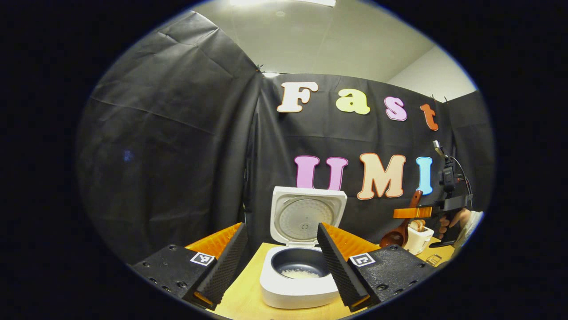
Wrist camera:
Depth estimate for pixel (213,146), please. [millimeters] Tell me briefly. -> From the lens, pixel (213,146) is about 574 millimeters away.
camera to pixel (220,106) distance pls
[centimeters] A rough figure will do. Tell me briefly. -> Along the camera's viewing axis, pixel (220,106) is 59 centimeters out.
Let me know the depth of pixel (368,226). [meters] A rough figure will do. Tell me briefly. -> Along the camera's viewing axis, pixel (368,226) is 0.66 meters out.
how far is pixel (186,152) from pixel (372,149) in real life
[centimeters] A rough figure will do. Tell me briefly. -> From pixel (372,149) to pixel (186,152) it is 91 centimeters.
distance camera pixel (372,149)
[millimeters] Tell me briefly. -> Pixel (372,149) appears at a camera distance of 705 millimeters.
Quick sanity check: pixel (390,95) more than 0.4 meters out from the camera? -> yep
